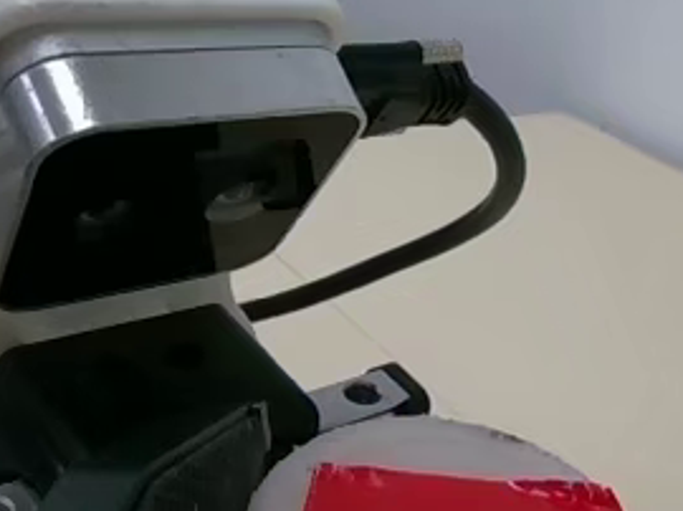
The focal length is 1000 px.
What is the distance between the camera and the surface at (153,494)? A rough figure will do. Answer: 8 cm.
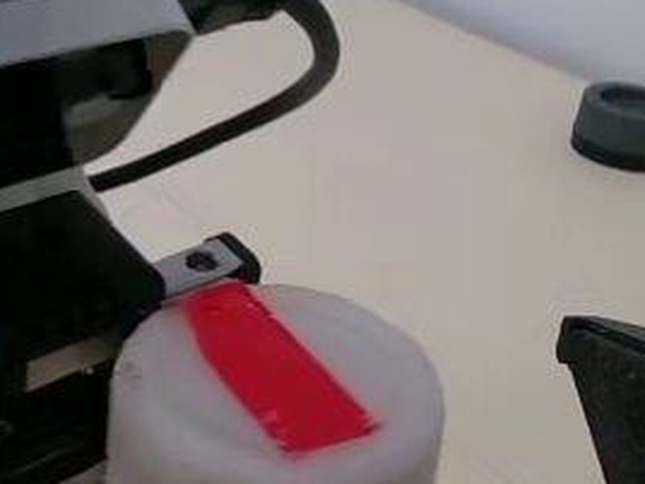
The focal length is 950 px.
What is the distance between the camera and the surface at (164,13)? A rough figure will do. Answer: 13 cm.
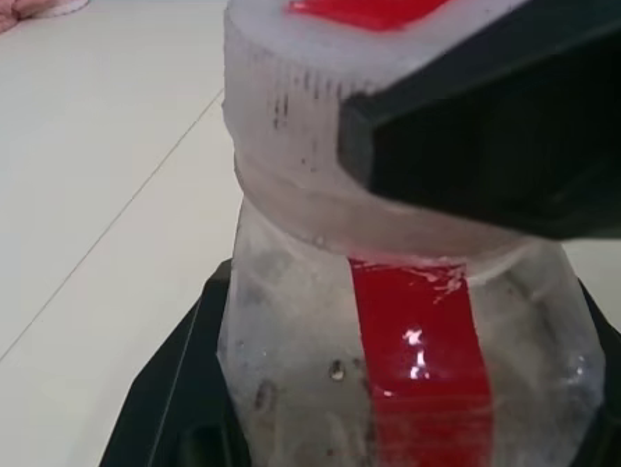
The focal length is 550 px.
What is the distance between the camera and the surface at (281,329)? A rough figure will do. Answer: 6 cm.
